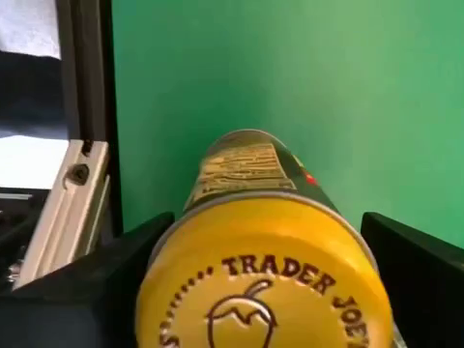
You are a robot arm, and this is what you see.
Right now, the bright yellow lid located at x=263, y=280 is 0.057 metres from the gripper tips.
